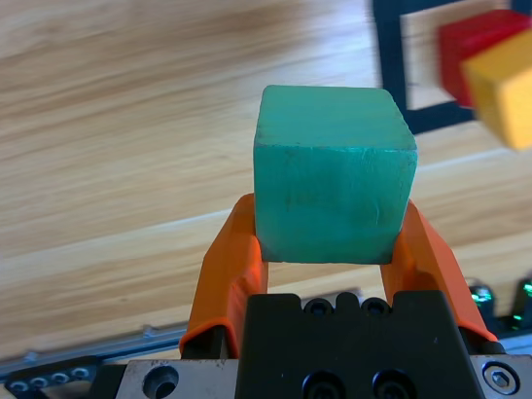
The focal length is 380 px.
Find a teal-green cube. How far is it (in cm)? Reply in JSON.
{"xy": [334, 172], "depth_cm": 10.1}
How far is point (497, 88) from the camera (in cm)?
17.7
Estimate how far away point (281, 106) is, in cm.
11.6
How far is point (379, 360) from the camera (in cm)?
6.7
